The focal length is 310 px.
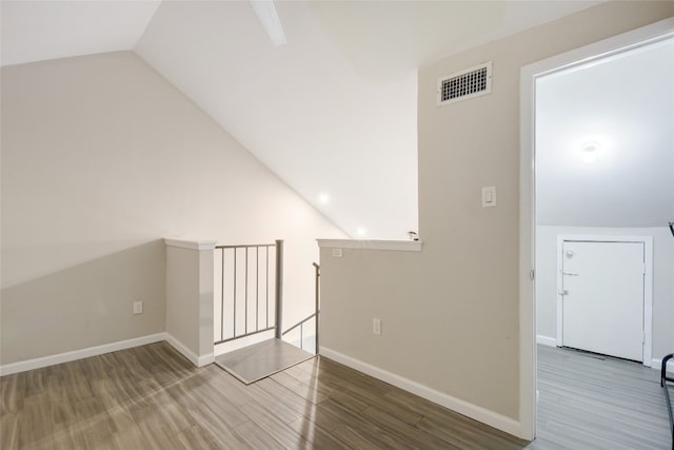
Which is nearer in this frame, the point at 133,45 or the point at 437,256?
the point at 437,256

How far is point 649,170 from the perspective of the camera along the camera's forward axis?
244 centimetres

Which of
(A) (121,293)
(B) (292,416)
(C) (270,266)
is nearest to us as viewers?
(B) (292,416)

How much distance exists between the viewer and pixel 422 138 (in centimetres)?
219

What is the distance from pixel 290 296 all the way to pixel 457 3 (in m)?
4.09

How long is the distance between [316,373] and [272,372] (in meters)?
0.37

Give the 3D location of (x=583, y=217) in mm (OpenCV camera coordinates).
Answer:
(2498, -75, 3104)

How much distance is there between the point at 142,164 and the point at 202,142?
0.73 m

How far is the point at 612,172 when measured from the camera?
2.58m

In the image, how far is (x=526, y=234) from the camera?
5.73 feet

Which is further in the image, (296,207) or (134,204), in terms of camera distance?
(296,207)

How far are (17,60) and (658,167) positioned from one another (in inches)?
203

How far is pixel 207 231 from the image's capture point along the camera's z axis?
149 inches

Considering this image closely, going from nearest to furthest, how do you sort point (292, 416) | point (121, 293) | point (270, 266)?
point (292, 416) < point (121, 293) < point (270, 266)

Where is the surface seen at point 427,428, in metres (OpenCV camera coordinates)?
(0.54, 1.21, 1.83)

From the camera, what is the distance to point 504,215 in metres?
1.82

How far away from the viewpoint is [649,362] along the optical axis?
2.77 metres

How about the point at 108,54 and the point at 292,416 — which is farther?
the point at 108,54

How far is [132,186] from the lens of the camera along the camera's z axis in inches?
124

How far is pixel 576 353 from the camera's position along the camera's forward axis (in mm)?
3080

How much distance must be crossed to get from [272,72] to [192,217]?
190cm

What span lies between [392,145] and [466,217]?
138 cm

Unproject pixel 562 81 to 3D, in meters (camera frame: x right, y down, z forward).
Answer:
(1.68, -1.06, 2.28)
